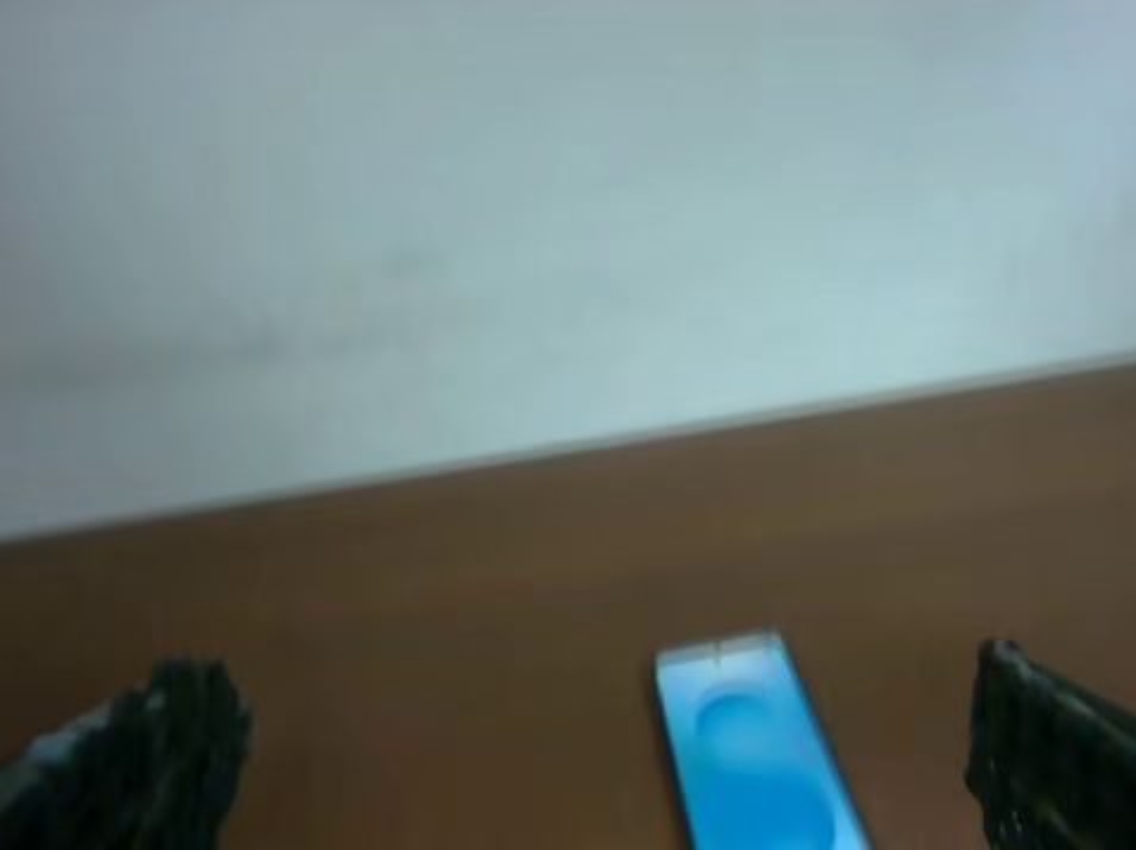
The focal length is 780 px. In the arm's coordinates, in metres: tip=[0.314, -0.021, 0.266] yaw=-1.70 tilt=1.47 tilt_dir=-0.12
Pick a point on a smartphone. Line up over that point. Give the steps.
Smartphone: pixel (760, 782)
Spot straight below the gripper: below the picture
Error right in the picture ≈ 0.049 m
Error up in the picture ≈ 0.160 m
Picture right, in the arm's axes = (cos(yaw), sin(yaw)) = (cos(-1.70), sin(-1.70)) = (-0.129, -0.992)
Picture up, in the arm's axes = (-sin(yaw), cos(yaw)) = (0.992, -0.129)
Move = error right × picture right + error up × picture up = 0.049 × (-0.129, -0.992) + 0.160 × (0.992, -0.129) = (0.152, -0.069) m
Target = tip + move = (0.314, -0.021) + (0.152, -0.069) = (0.466, -0.090) m
Distance to move = √(0.152² + (-0.069)²) = 0.167 m
Lined up already (within 0.02 m)? 0.167 ≥ 0.02, so no
